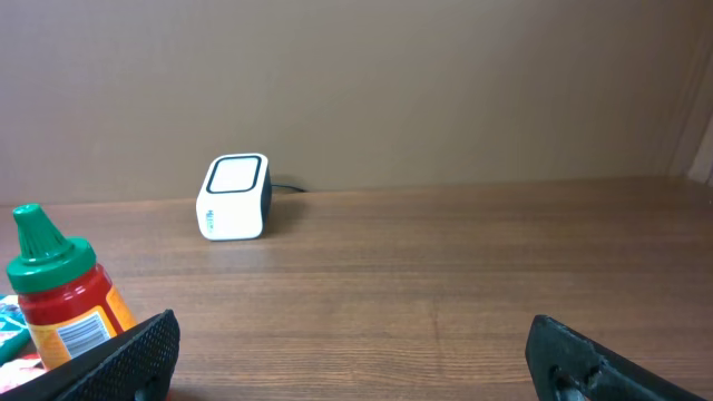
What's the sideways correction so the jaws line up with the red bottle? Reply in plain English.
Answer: The side-to-side move that centers the gripper on the red bottle is 16.0 centimetres left.
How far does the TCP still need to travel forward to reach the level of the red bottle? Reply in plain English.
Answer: The forward offset of the red bottle from the gripper's fingertips along the tool axis is 8.8 centimetres.
